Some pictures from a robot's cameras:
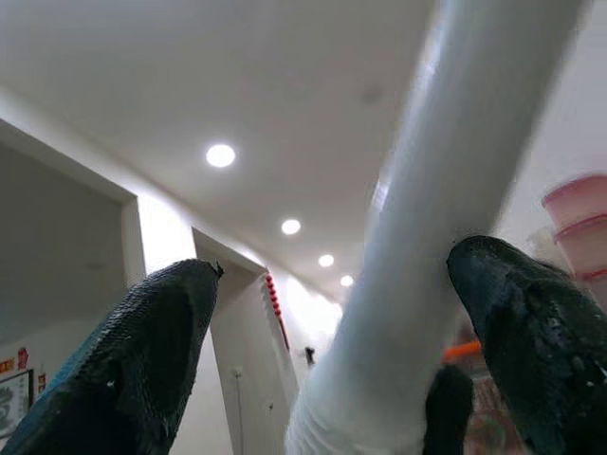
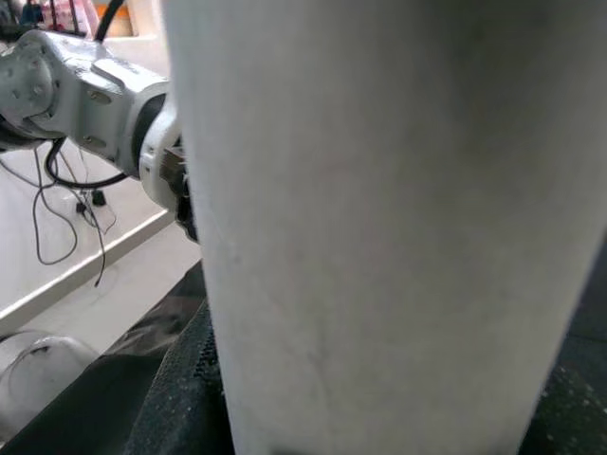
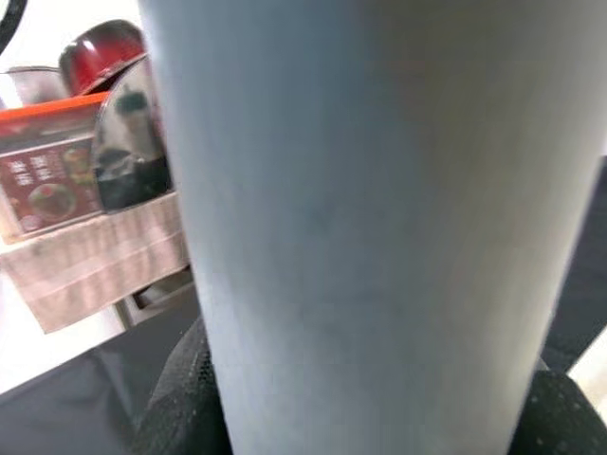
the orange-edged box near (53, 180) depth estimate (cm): 70.6
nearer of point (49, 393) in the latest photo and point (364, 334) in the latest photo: point (364, 334) in the latest photo
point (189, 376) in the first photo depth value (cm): 7.8
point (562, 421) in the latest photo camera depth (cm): 6.1
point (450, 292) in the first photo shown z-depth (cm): 10.1
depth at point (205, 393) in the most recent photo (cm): 6.2
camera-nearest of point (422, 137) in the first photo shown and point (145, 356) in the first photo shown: point (145, 356) in the first photo shown
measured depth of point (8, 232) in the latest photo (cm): 67.7
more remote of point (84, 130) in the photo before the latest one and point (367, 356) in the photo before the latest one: point (84, 130) in the photo before the latest one
